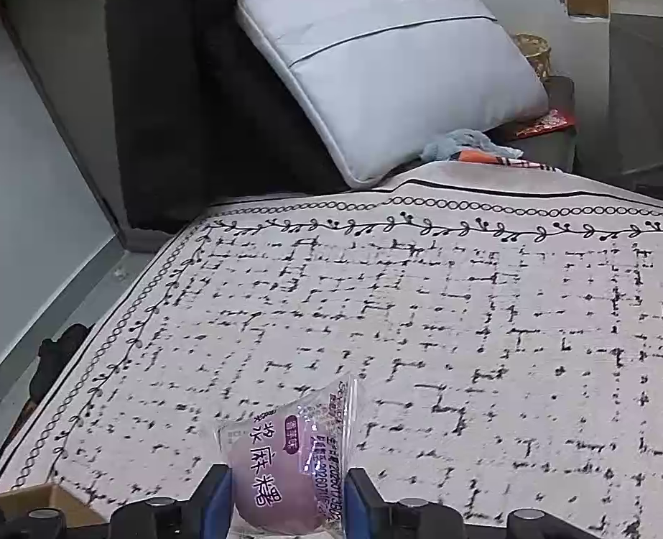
> Which of the two, the white cover located at (x=526, y=321) or the spot located at (x=389, y=62), is further from the camera?
the spot located at (x=389, y=62)
> Work out which of pixel (x=381, y=423) and pixel (x=48, y=300) is closer to the camera.
pixel (x=381, y=423)
> Find the distance between pixel (x=136, y=238) and the camera.
165.3cm
> Which one is farther, camera-wise: pixel (x=579, y=361) or pixel (x=511, y=98)?
pixel (x=511, y=98)
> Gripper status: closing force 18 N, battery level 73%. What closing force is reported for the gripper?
The reported closing force is 18 N.
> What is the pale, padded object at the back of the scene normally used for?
It is normally used to provide comfort and support when a person sits or leans against it.
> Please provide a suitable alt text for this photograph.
A view from above a gripper shows a wrapped pink item in front of a white cloth with black markings, with a pale cushion in the background.
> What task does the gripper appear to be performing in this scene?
The gripper appears to be picking up or holding a packaged item above a patterned cloth.
